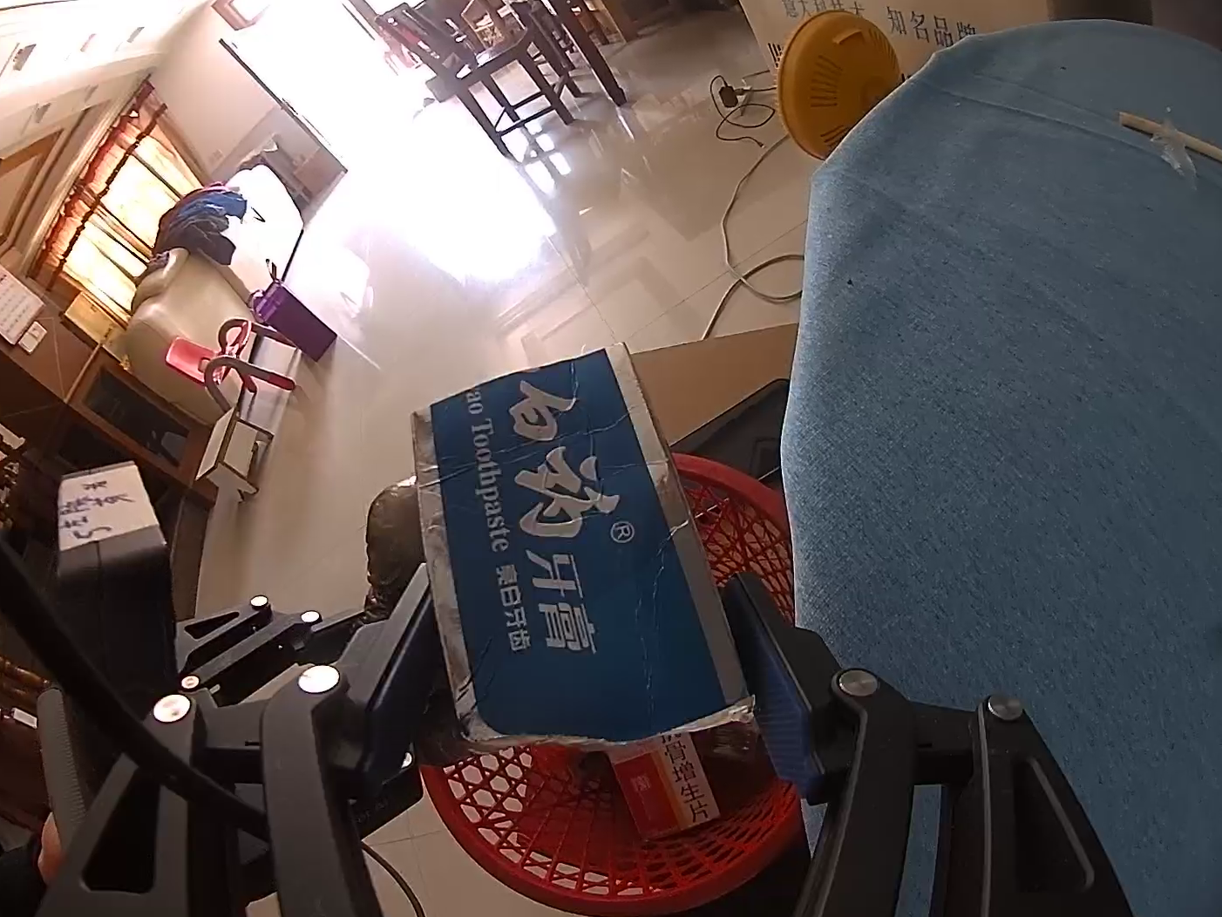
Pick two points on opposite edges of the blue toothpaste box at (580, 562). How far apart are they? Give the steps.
True size ≈ 5.3 cm
Endpoints: (437, 609), (693, 526)
Apparent size = √((693 − 437)² + (609 − 526)²) = 269 px
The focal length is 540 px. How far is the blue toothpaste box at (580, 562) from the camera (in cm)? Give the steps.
Depth = focal length × true size ÷ apparent size = 540 × 5.3 ÷ 269 = 10.6 cm
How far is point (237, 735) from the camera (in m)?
0.061
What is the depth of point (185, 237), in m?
2.201
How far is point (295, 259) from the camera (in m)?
3.115
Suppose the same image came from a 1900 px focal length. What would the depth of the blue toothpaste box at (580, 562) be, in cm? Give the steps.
Depth = focal length × true size ÷ apparent size = 1900 × 5.3 ÷ 269 = 37.4 cm
